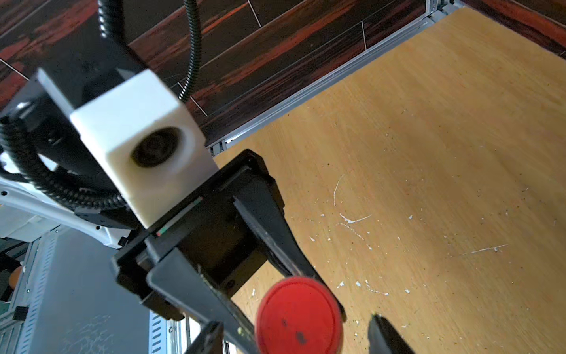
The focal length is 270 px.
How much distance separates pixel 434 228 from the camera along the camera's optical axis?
396 mm

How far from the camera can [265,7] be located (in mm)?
590

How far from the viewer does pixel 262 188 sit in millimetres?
155

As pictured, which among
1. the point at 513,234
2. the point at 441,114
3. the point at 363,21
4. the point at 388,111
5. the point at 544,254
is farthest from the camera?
the point at 363,21

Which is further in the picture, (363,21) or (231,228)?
(363,21)

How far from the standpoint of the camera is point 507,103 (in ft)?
1.45

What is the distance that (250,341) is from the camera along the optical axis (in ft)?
0.38

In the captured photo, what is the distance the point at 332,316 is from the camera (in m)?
0.10

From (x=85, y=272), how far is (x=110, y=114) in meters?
0.79

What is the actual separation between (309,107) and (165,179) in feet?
1.84

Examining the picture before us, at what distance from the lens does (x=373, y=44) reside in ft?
2.38

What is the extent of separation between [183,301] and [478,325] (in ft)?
1.22

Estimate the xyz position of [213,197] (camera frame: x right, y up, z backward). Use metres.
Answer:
(-0.040, -0.011, -0.155)

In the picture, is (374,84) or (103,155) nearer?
(103,155)

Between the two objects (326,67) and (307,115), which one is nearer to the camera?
(307,115)

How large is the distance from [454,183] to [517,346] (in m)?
0.21

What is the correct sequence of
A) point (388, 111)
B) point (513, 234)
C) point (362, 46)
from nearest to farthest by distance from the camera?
point (513, 234) → point (388, 111) → point (362, 46)

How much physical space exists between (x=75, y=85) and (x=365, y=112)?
21.12 inches

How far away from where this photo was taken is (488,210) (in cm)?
37.8

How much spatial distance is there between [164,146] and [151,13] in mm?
573

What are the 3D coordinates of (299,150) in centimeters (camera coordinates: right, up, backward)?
(3.7, 5.4, -58.4)

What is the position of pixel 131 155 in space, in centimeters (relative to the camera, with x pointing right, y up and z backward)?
(-5.1, 0.7, -9.1)

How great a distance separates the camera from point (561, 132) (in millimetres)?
387
